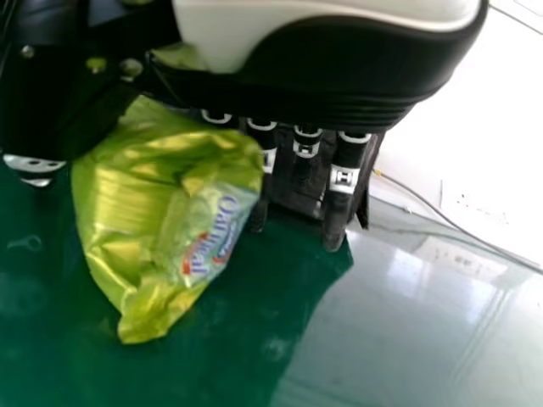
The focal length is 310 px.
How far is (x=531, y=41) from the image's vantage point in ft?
3.059

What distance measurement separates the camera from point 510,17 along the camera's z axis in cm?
94.4
